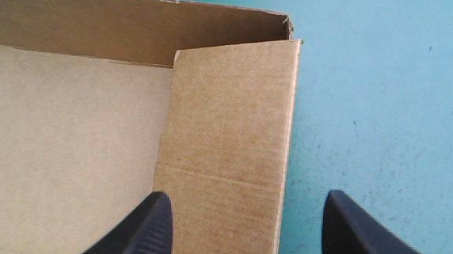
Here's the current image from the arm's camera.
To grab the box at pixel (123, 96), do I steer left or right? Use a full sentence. The lateral correction needed for the box at pixel (123, 96) is to the left.
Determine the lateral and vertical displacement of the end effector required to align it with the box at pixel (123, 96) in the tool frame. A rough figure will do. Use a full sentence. The alignment correction needed for the box at pixel (123, 96) in the gripper's own frame is 11 cm left and 3 cm down.
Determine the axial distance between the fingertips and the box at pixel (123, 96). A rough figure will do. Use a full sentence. In the pointing direction, the distance still to close between the jaws and the box at pixel (123, 96) is 23 cm.
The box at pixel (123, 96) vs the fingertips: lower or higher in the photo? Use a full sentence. The box at pixel (123, 96) is higher in the photo.
